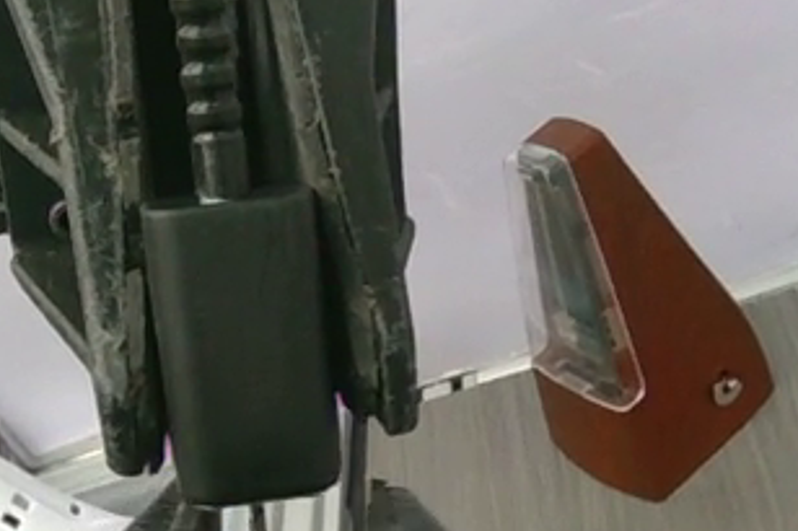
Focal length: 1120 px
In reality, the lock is 17 millimeters wide.
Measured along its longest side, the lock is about 32 millimeters.
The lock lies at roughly 116 millimeters from the camera.
